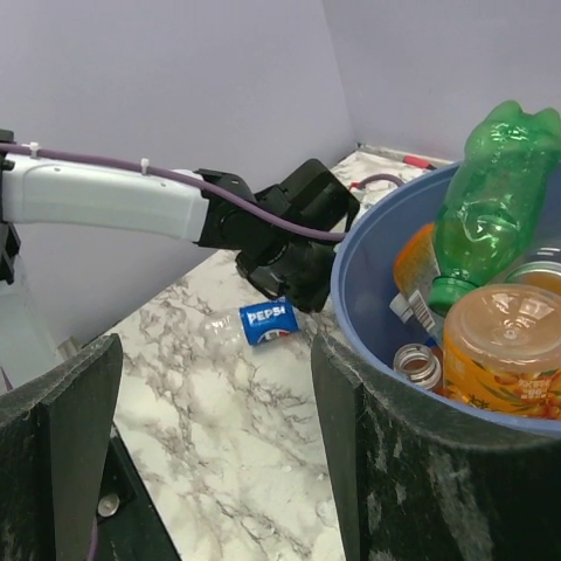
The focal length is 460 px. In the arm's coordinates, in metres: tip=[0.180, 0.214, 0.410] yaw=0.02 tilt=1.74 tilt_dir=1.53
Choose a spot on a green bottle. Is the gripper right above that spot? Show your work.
Green bottle: at (487, 216)
Where the gripper would land: below the image
Offset right in the image ≈ 0.143 m
Offset up in the image ≈ 0.147 m
Image right, in the arm's axes = (cos(yaw), sin(yaw)) = (cos(0.02), sin(0.02)) = (1.000, 0.020)
Image up, in the arm's axes = (-sin(yaw), cos(yaw)) = (-0.020, 1.000)
Move = offset right × image right + offset up × image up = 0.143 × (1.000, 0.020) + 0.147 × (-0.020, 1.000) = (0.140, 0.150) m
Target = tip + move = (0.180, 0.214) + (0.140, 0.150) = (0.320, 0.364) m
Length of the move = √(0.140² + 0.150²) = 0.205 m
Lined up (within 0.02 m)? 0.205 ≥ 0.02, so no
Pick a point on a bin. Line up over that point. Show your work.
Bin: at (362, 286)
Where the gripper would land: below the image
Offset right in the image ≈ 0.060 m
Offset up in the image ≈ 0.180 m
Image right, in the arm's axes = (cos(yaw), sin(yaw)) = (cos(0.02), sin(0.02)) = (1.000, 0.020)
Image up, in the arm's axes = (-sin(yaw), cos(yaw)) = (-0.020, 1.000)
Move = offset right × image right + offset up × image up = 0.060 × (1.000, 0.020) + 0.180 × (-0.020, 1.000) = (0.056, 0.181) m
Target = tip + move = (0.180, 0.214) + (0.056, 0.181) = (0.236, 0.395) m
Length of the move = √(0.056² + 0.181²) = 0.189 m
Lined up before moving (within 0.02 m)? 0.189 ≥ 0.02, so no
